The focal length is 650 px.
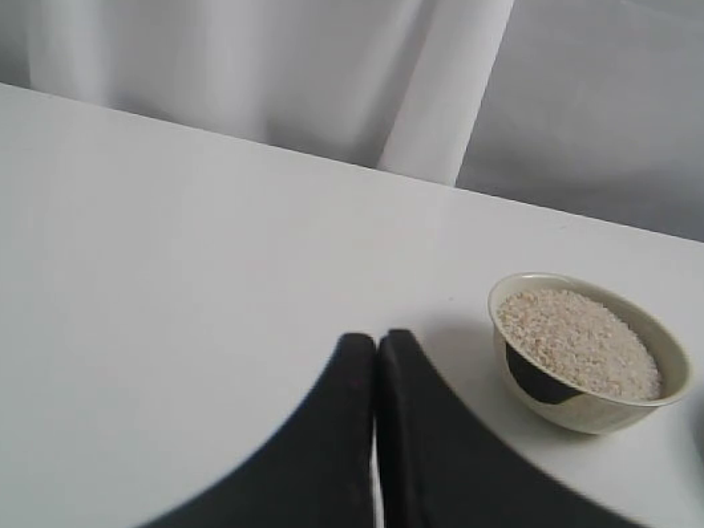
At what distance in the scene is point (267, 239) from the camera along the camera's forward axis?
1.722ft

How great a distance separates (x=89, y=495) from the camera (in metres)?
0.31

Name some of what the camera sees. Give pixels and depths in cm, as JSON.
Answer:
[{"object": "bowl", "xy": [599, 407], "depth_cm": 35.9}]

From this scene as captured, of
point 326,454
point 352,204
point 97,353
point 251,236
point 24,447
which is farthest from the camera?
point 352,204

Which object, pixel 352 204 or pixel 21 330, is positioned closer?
pixel 21 330

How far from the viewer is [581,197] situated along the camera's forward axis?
72.2cm

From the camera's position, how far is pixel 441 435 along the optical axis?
0.08 m

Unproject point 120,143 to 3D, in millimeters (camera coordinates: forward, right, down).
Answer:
(615, -216, -112)

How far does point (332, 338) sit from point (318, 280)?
6.5 cm

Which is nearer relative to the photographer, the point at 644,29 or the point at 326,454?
the point at 326,454

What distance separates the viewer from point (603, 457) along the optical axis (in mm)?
390

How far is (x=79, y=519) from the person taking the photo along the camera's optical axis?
299 mm

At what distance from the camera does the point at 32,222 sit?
0.48m

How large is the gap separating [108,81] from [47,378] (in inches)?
16.42

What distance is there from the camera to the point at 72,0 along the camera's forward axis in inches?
24.53

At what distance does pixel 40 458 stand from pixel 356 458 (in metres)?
0.29

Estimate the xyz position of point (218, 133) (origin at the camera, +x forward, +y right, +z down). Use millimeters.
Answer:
(693, -142, -139)

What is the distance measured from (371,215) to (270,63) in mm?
202
